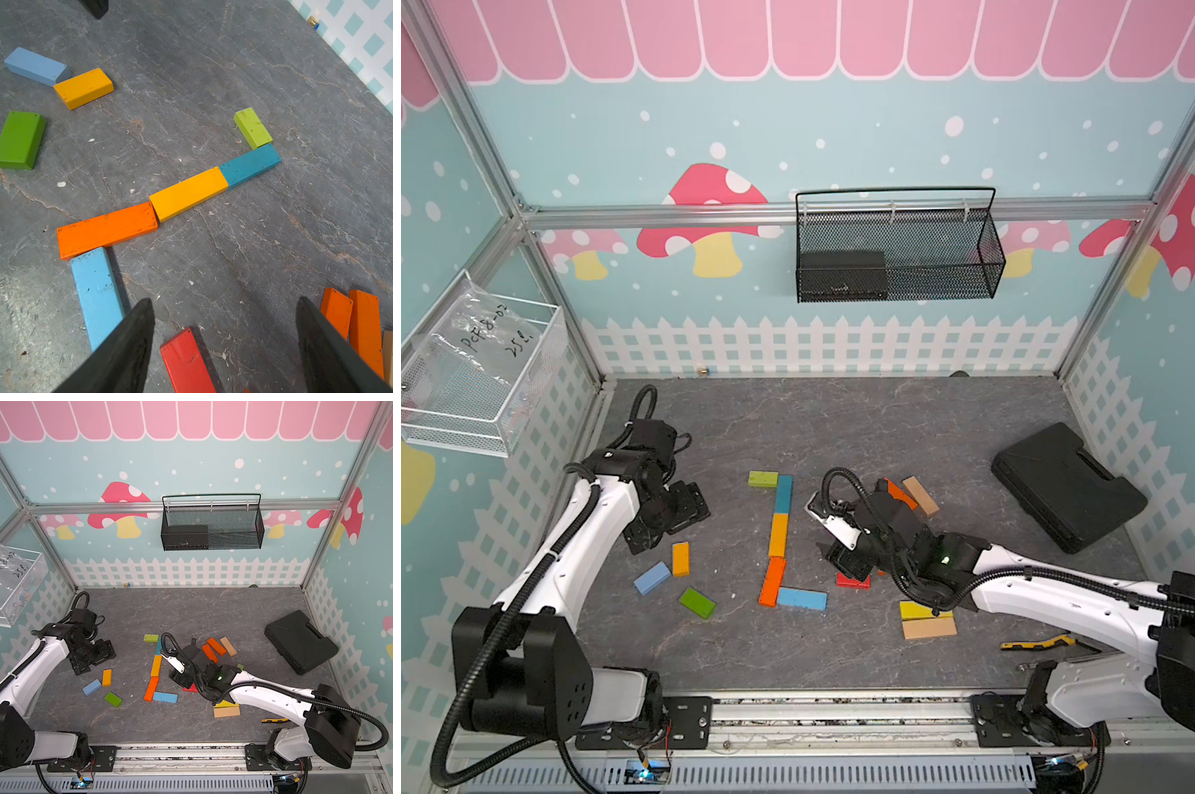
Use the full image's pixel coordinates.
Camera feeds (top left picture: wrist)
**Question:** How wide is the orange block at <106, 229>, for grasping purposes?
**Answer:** Roughly 31mm

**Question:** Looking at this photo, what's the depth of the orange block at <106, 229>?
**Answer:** Roughly 222mm

